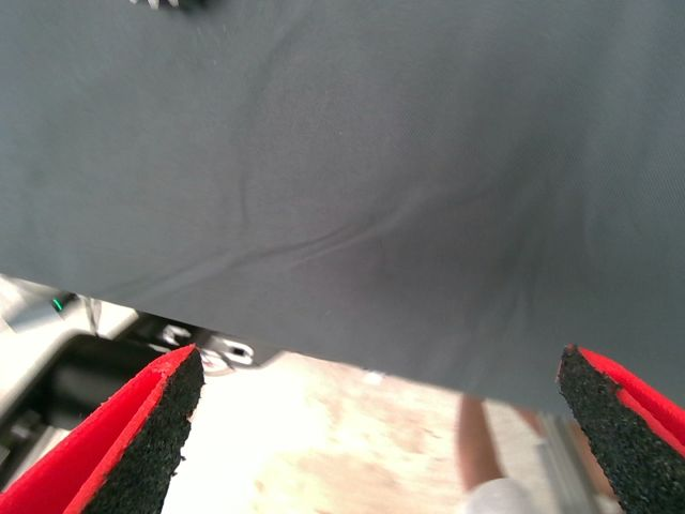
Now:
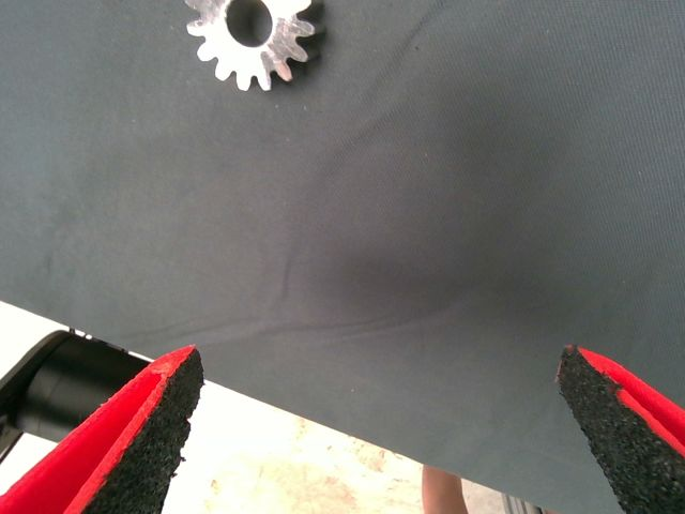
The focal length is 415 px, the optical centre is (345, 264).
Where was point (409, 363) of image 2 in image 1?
[375, 274]
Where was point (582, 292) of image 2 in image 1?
[523, 171]
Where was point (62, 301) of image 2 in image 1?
[50, 263]
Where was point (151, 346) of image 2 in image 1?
[136, 296]
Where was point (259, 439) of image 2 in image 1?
[296, 435]
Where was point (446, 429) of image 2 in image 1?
[427, 341]
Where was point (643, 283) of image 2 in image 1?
[580, 150]
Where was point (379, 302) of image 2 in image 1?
[333, 214]
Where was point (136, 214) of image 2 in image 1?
[97, 163]
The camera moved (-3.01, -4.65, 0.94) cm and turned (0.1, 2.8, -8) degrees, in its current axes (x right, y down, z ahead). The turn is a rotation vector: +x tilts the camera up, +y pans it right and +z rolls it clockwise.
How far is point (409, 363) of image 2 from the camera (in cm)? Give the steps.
Same point in image 1: (375, 274)
Lens distortion: small
Without the rotation = (375, 274) rotated by (-0.1, -2.8, 8) degrees = (353, 277)
Parallax in y = 277 − 363 = -86 px
Pixels from centre = 277 − 264 = 13 px
Depth = (focal length × move down − pixels from centre × move ahead) / parallax = (415 × (-4.65) − 13 × 0.94) / (-86) = (-1929.75 − 12.22) / (-86) = -1941.97 / (-86) = 22.6 cm
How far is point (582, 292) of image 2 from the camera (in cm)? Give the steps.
Same point in image 1: (523, 171)
Lens distortion: small
Without the rotation = (523, 171) rotated by (-0.1, -2.8, 8) degrees = (510, 197)
Parallax in y = 197 − 292 = -95 px
Pixels from centre = 197 − 264 = -67 px
Depth = (focal length × move down − pixels from centre × move ahead) / parallax = (415 × (-4.65) − (-67) × 0.94) / (-95) = (-1929.75 − (-62.98)) / (-95) = -1866.77 / (-95) = 19.7 cm
